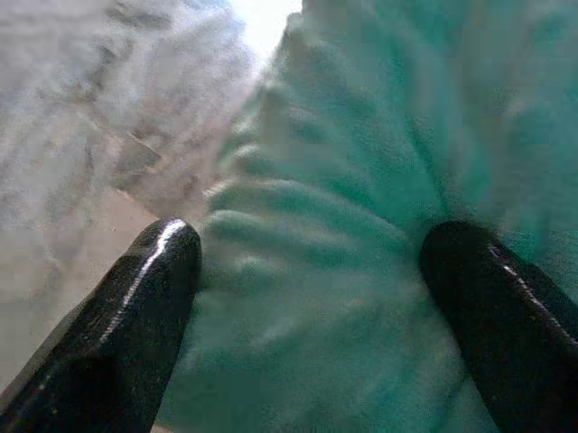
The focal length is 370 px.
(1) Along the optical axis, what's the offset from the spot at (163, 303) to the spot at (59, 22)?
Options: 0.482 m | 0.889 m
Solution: 0.889 m
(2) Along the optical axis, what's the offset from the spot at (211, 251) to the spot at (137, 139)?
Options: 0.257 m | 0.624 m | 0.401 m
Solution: 0.624 m
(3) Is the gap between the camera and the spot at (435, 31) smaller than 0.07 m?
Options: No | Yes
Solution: No
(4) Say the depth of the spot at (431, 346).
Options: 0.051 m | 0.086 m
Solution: 0.086 m
